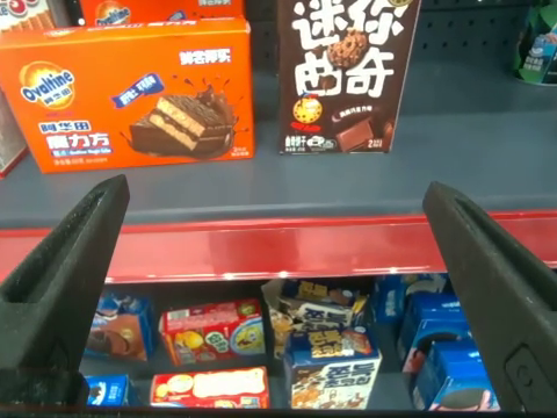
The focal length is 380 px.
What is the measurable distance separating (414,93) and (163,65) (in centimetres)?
25.2

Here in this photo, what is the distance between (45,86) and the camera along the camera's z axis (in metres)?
0.241

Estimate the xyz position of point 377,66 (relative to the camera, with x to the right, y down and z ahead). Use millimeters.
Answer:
(66, -95, 261)

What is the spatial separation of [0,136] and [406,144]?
31.4 centimetres

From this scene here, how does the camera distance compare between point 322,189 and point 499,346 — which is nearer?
point 499,346

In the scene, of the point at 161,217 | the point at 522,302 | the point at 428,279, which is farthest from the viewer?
the point at 428,279

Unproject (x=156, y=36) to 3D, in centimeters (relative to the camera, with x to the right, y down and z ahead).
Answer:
(-7.6, -10.7, 22.9)

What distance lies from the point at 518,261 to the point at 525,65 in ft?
1.298

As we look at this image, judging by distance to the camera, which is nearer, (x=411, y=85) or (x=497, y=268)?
(x=497, y=268)

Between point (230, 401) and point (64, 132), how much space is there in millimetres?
371

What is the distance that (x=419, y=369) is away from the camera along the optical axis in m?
0.556

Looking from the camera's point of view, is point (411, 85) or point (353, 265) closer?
point (353, 265)

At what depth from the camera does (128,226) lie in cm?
23.8

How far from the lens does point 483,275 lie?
97 mm

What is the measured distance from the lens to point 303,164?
28.6 centimetres

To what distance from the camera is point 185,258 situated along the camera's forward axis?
0.244 metres

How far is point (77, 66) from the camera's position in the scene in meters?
0.235

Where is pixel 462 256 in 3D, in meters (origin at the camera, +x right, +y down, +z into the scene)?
(0.050, 0.013, 0.107)

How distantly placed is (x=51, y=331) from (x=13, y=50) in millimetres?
231

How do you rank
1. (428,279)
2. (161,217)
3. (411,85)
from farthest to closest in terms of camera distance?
(428,279) > (411,85) > (161,217)

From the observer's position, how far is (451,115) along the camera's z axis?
347 millimetres

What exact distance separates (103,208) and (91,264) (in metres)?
0.017

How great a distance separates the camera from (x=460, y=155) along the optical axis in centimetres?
30.0
